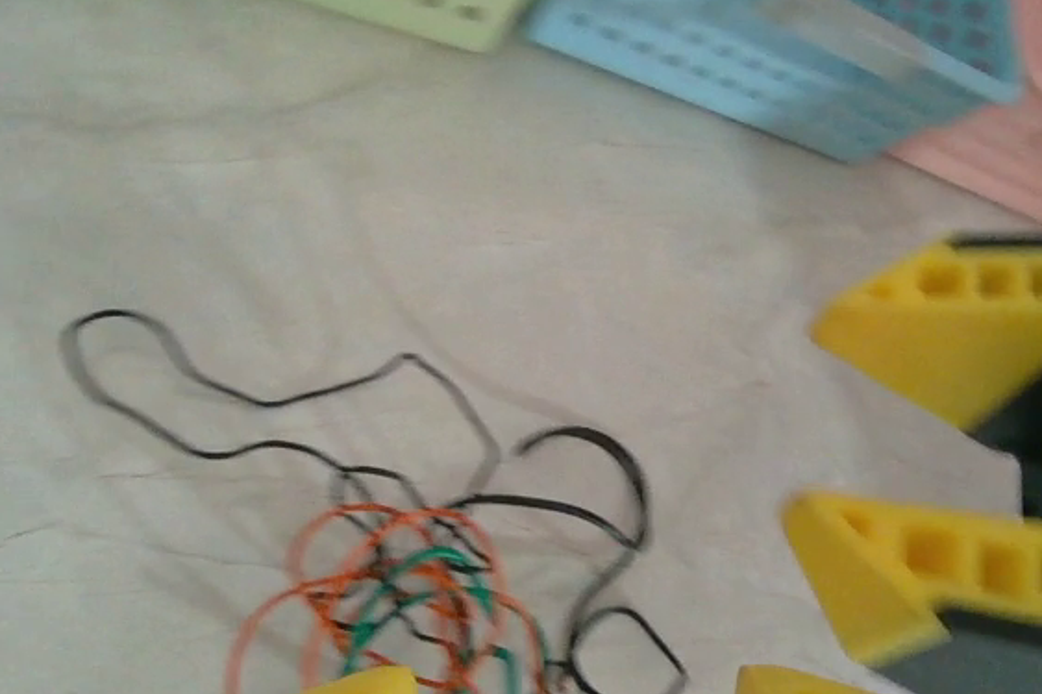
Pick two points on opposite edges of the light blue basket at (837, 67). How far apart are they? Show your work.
Physical size ~ 17.3 cm
Edges: (615, 72), (1018, 72)
Apparent size = 1018 - 615 = 403 px
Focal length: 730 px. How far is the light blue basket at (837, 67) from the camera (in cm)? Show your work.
Distance = focal length * physical size / apparent size = 730 * 17.3 / 403 = 31.3 cm
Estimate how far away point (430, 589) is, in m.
0.234
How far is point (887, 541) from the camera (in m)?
0.144
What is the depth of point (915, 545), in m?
0.146
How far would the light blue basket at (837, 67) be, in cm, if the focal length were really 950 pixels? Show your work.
Distance = focal length * physical size / apparent size = 950 * 17.3 / 403 = 40.8 cm
